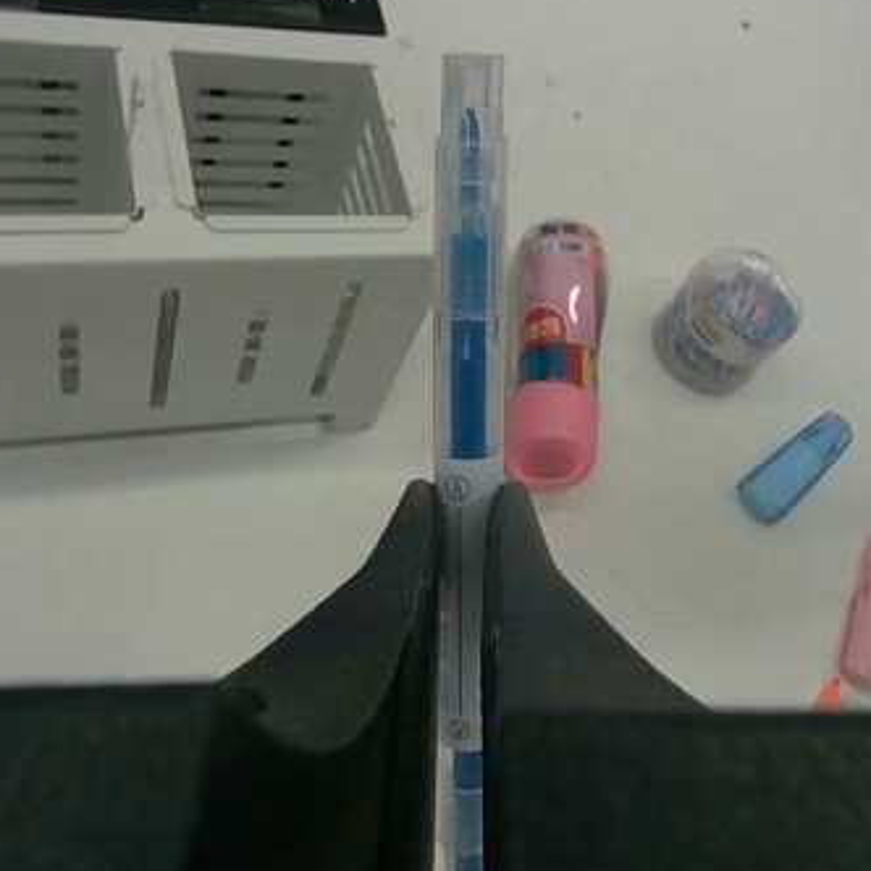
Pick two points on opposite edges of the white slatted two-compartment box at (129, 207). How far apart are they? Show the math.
Physical size ≈ 15.0 cm
Opposite edges: (118, 432), (139, 23)
Size in the image = √((139 - 118)² + (432 - 23)²) = 410 px
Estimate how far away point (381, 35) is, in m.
0.399
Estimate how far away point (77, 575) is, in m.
0.384
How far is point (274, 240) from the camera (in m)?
0.331
